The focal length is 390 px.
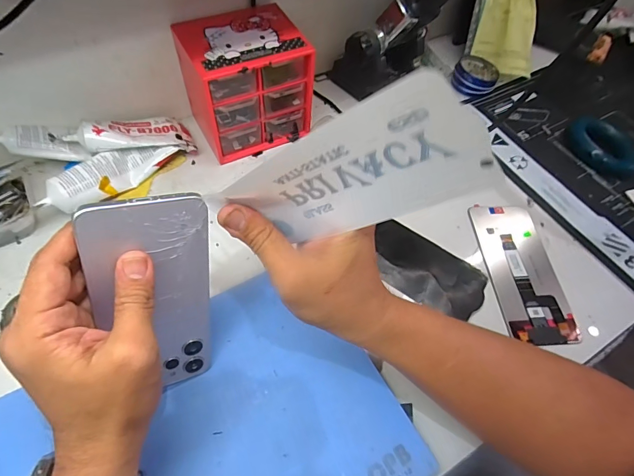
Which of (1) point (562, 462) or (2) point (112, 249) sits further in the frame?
(1) point (562, 462)

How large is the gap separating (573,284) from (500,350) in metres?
0.178

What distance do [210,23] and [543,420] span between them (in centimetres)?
47.2

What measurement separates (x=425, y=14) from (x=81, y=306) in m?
0.446

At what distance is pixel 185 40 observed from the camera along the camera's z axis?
39.6 centimetres

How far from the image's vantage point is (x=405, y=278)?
1.302 ft

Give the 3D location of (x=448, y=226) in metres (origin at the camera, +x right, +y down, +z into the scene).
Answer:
(0.149, -0.013, 0.438)

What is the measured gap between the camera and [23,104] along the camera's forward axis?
393 mm

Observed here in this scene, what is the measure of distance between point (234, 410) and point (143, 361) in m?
0.134

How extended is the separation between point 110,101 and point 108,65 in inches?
1.56

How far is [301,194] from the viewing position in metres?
0.231

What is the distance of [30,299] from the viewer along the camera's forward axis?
20.8 centimetres

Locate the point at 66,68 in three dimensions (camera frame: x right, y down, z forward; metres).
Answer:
(-0.257, -0.173, 0.396)

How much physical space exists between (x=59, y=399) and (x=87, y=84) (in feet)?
1.133

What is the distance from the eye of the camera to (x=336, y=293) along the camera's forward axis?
0.789ft

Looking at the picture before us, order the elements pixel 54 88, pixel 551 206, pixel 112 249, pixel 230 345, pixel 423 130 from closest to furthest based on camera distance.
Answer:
1. pixel 423 130
2. pixel 112 249
3. pixel 230 345
4. pixel 54 88
5. pixel 551 206

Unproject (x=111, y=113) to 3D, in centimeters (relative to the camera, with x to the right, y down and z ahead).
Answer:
(-23.7, -14.4, 44.5)

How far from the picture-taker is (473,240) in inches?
16.82

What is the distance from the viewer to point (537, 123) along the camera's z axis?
53.7cm

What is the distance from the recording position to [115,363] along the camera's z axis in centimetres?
20.5

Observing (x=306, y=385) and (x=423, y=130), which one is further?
(x=306, y=385)

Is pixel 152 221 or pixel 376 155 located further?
pixel 152 221

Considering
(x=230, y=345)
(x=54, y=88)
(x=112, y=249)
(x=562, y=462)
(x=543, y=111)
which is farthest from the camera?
(x=543, y=111)
